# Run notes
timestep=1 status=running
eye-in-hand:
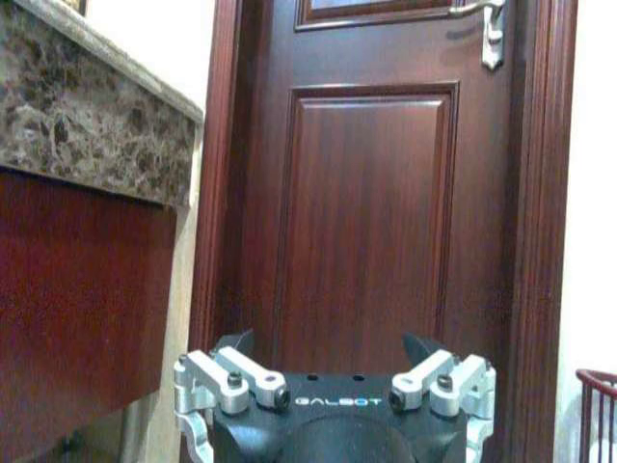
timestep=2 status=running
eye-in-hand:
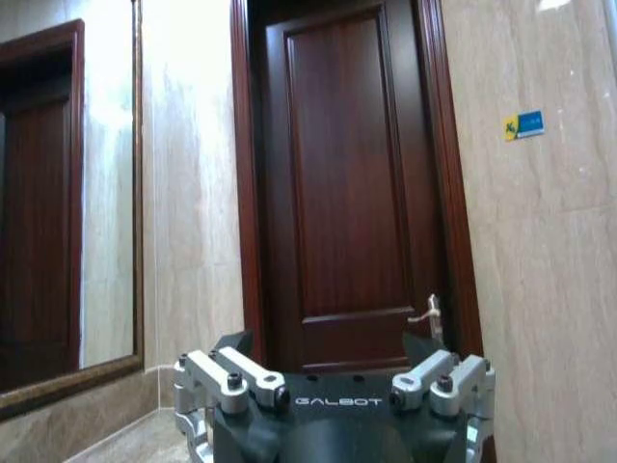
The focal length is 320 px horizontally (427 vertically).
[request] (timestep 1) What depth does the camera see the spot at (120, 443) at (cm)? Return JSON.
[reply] {"estimate_cm": 79.2}
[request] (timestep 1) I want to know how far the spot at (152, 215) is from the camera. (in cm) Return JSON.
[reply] {"estimate_cm": 76.1}
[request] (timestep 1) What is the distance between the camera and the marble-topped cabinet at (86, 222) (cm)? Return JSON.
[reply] {"estimate_cm": 60.7}
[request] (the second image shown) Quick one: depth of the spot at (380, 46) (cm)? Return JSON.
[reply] {"estimate_cm": 125.9}
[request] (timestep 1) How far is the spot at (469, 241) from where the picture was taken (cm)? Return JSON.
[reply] {"estimate_cm": 72.4}
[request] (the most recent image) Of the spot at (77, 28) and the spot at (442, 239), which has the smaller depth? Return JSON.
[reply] {"estimate": "spot at (442, 239)"}
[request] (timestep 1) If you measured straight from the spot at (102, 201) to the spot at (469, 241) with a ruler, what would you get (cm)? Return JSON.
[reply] {"estimate_cm": 80.2}
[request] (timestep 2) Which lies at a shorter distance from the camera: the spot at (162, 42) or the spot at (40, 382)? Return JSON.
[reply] {"estimate": "spot at (40, 382)"}
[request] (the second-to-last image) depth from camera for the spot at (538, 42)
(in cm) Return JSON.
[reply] {"estimate_cm": 60.3}
